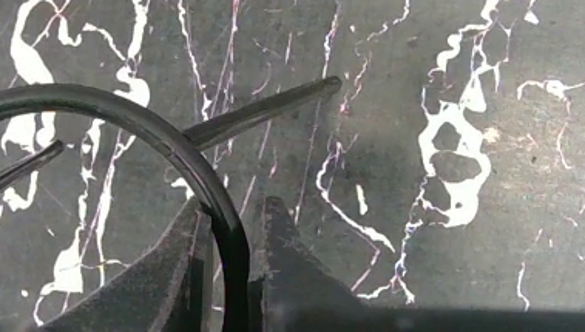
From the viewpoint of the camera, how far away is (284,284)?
0.300 feet

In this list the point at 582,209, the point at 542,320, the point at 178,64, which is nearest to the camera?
the point at 542,320

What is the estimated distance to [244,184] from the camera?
10.09 inches

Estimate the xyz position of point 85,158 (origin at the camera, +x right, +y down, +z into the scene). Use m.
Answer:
(-0.084, -0.003, 0.269)

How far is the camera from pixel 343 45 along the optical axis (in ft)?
0.802

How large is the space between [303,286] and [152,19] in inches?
7.54

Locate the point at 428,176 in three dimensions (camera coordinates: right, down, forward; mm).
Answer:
(48, 4, 242)

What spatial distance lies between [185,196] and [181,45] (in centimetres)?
5.9

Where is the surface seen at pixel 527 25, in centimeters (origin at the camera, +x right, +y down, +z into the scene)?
(8.1, -4.9, 23.2)

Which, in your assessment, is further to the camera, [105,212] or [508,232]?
[105,212]

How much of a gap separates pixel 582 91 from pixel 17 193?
0.727ft

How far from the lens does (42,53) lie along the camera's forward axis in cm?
26.9

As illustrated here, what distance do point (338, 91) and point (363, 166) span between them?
0.094 feet

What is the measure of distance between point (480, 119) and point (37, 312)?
19.4 centimetres

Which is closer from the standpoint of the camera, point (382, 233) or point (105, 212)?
point (382, 233)

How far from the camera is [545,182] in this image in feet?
0.770

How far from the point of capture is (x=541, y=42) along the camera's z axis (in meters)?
0.231

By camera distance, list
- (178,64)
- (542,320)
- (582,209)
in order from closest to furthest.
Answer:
(542,320), (582,209), (178,64)

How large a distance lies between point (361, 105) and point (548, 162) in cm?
6.7

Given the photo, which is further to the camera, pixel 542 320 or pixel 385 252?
pixel 385 252

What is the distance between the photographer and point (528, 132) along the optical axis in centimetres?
23.5

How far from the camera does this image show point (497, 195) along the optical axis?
23.8 cm

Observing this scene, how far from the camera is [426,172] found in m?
0.242
